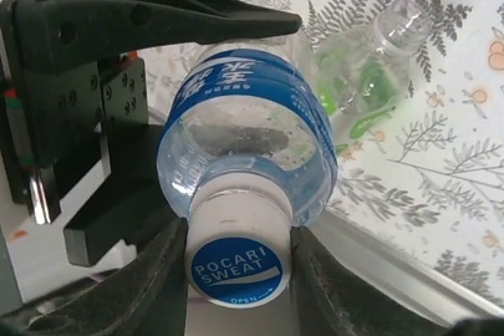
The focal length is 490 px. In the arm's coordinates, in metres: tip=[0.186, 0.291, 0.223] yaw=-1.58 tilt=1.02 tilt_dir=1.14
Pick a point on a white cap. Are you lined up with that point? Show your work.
White cap: at (239, 214)
Going straight down, the gripper lands at: (317, 201)
Offset right in the image ≈ 0.012 m, ignoring height (the point only appears left of the landing spot because of the viewpoint)
Offset up in the image ≈ 0.016 m, ignoring height (the point only appears below the landing spot because of the viewpoint)
Image right, in the arm's axes = (cos(yaw), sin(yaw)) = (cos(-1.58), sin(-1.58)) = (-0.009, -1.000)
Image up, in the arm's axes = (-sin(yaw), cos(yaw)) = (1.000, -0.009)
Move = offset right × image right + offset up × image up = 0.012 × (-0.009, -1.000) + 0.016 × (1.000, -0.009) = (0.016, -0.012) m
Target = tip + move = (0.186, 0.291) + (0.016, -0.012) = (0.202, 0.279) m
Distance to move = √(0.016² + (-0.012)²) = 0.02000 m
Lined up (within 0.02 m)? 0.02000 ≥ 0.02, so no
